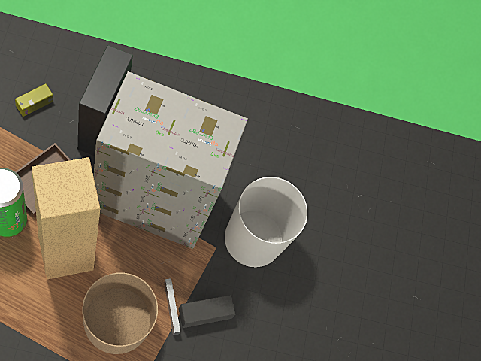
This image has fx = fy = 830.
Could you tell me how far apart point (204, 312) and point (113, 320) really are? 4.9 inches.
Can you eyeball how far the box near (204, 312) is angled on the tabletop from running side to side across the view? 13°.
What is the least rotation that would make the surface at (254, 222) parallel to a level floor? 0°.
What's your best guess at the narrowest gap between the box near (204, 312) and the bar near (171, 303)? 0.2 inches.
